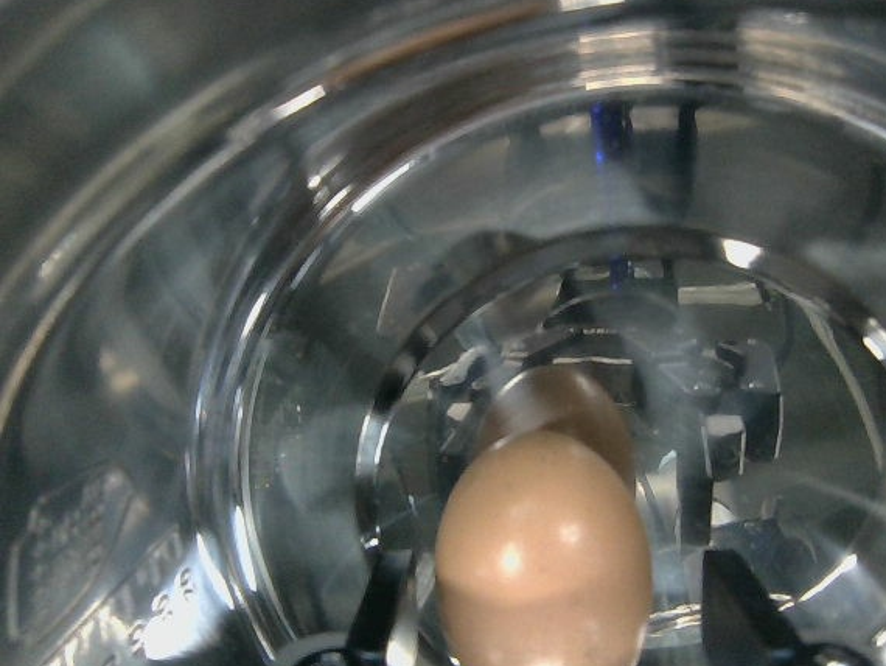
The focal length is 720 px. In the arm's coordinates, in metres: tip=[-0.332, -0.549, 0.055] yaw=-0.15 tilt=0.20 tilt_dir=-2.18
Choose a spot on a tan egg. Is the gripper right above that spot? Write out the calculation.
Tan egg: pixel (541, 567)
Going straight down, the gripper lands at: (558, 536)
Gap right in the image ≈ -0.003 m
Gap up in the image ≈ 0.028 m, after correcting for the viewing angle (in raw pixels, the point is below the landing spot)
Image right, in the arm's axes = (cos(yaw), sin(yaw)) = (cos(-0.15), sin(-0.15)) = (0.989, -0.149)
Image up, in the arm's axes = (-sin(yaw), cos(yaw)) = (0.149, 0.989)
Move = gap right × image right + gap up × image up = -0.003 × (0.989, -0.149) + 0.028 × (0.149, 0.989) = (0.001, 0.028) m
New position = tip + move = (-0.332, -0.549) + (0.001, 0.028) = (-0.331, -0.521) m
Length of the move = √(0.001² + 0.028²) = 0.028 m
Lined up (within 0.02 m)? 0.028 ≥ 0.02, so no
